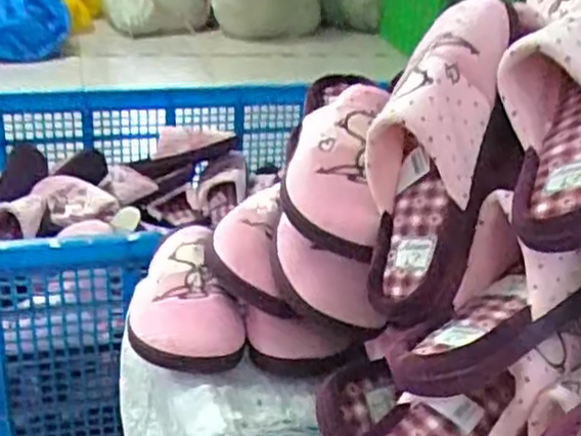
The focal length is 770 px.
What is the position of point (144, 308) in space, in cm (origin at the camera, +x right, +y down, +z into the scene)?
(-12.5, 7.8, 66.4)

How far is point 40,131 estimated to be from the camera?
134.9cm

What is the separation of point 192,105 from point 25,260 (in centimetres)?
70.7

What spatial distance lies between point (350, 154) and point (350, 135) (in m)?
0.015

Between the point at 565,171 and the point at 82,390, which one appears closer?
the point at 565,171

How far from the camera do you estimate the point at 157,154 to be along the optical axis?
141.8 centimetres

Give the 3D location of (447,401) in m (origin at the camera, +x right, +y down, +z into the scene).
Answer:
(0.108, 0.126, 0.520)

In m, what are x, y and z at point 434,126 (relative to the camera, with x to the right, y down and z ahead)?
(0.096, -0.061, 0.513)

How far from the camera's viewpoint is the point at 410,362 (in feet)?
1.503

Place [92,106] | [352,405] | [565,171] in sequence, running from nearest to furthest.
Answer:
[565,171] → [352,405] → [92,106]

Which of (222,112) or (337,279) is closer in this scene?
(337,279)

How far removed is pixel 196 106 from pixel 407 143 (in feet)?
3.353

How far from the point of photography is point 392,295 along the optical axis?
1.743 feet

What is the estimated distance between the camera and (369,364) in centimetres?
57.9

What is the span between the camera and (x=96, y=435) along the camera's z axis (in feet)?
3.224

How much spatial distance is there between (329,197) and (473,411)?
19.4cm

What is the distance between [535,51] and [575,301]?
0.168 meters

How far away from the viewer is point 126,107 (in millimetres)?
1440

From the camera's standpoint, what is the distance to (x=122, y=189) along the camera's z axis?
135.4 cm

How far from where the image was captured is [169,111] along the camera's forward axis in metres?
1.462

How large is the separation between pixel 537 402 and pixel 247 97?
45.96 inches

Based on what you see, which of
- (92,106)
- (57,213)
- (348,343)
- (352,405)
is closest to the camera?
(352,405)

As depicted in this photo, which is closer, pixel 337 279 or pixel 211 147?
pixel 337 279
